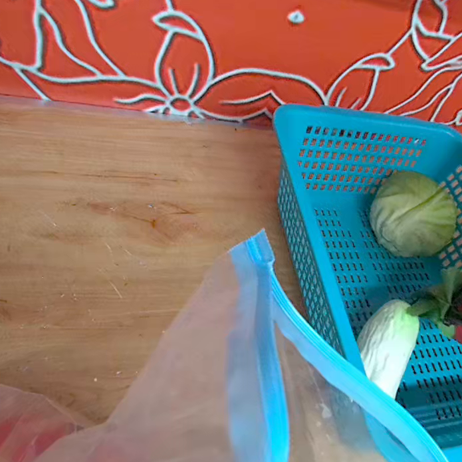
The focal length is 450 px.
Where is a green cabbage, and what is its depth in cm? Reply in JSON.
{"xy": [413, 207], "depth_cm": 49.9}
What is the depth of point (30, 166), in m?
0.46
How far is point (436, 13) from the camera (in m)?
0.57
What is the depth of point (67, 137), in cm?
49.9
